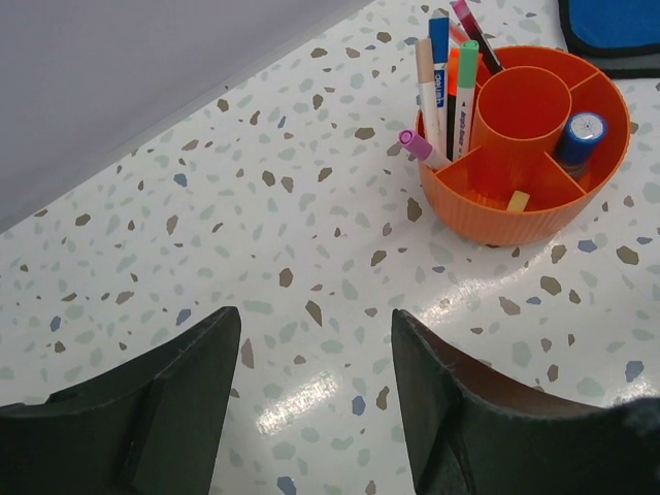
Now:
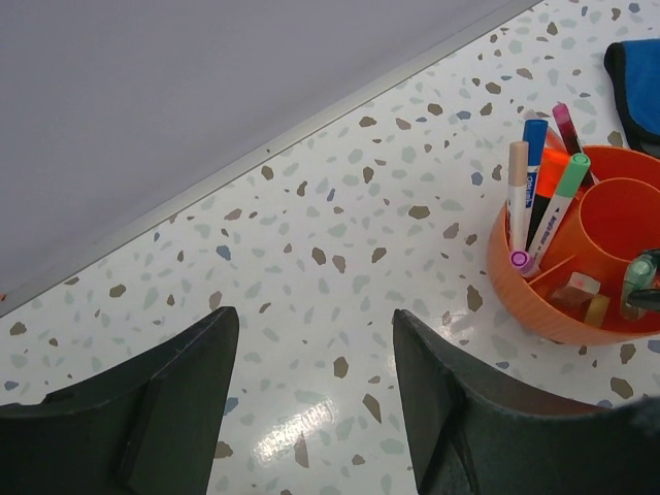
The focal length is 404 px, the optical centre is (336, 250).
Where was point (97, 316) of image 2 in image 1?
[64, 243]
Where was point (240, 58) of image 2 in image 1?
out of view
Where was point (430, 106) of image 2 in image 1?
[379, 35]
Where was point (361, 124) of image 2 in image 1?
[312, 55]
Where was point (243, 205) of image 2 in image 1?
[200, 136]
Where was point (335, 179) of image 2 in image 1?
[286, 108]
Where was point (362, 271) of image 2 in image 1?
[308, 190]
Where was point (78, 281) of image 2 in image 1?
[47, 212]
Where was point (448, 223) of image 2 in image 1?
[391, 141]
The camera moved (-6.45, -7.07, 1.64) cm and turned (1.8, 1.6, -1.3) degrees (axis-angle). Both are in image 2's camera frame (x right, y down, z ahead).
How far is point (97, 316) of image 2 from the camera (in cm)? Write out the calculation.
Same point in image 1: (64, 243)
Lens distortion: small
Corrected for the turn = (64, 243) rotated by (-1.8, -1.6, 1.3) degrees = (47, 249)
Parallax in y = 249 - 316 = -67 px
Pixels from centre = 249 - 250 = -1 px
Depth = (focal length * move down - pixels from centre * move ahead) / parallax = (404 * (-7.07) - (-1) * 1.64) / (-67) = (-2856.28 - (-1.64)) / (-67) = -2854.64 / (-67) = 42.6 cm
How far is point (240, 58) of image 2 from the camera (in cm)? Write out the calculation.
Same point in image 1: out of view, so can't triangulate
Depth: about 38.3 cm
